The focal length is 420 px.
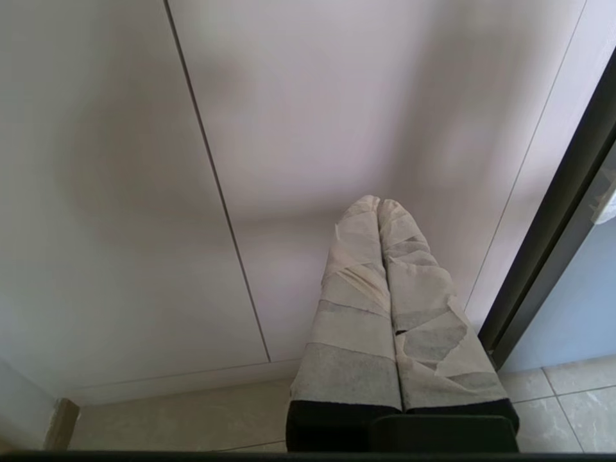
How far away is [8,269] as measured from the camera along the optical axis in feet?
2.212

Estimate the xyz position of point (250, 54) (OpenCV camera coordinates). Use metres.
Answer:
(-0.061, -0.193, 0.468)

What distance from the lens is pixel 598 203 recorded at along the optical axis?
61.3 cm

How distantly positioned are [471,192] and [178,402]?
2.821ft

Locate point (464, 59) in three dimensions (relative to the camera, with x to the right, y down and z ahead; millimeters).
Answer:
(190, -208, 498)

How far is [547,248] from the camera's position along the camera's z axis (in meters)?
0.757

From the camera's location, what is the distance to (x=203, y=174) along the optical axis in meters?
0.582

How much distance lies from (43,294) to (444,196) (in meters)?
0.677

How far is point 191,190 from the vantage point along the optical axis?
59.9 centimetres

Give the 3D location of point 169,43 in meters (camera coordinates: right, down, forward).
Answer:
(-0.142, -0.195, 0.450)

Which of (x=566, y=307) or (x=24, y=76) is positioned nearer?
(x=24, y=76)

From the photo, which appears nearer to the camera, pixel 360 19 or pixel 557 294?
pixel 360 19

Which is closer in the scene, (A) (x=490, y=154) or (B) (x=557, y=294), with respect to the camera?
(A) (x=490, y=154)

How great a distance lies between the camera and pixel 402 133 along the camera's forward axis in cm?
56.7

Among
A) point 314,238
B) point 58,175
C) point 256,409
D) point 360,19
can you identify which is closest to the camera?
point 360,19

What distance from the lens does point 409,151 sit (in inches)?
23.30

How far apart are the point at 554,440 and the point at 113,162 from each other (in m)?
1.094

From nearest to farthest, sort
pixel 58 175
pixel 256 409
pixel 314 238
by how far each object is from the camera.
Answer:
1. pixel 58 175
2. pixel 314 238
3. pixel 256 409

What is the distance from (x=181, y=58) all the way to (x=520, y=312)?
2.670 feet

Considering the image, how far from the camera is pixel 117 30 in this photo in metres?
0.436

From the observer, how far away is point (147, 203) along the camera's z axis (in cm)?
60.8

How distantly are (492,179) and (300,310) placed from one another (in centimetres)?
44.6

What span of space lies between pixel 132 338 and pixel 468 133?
73.1 centimetres
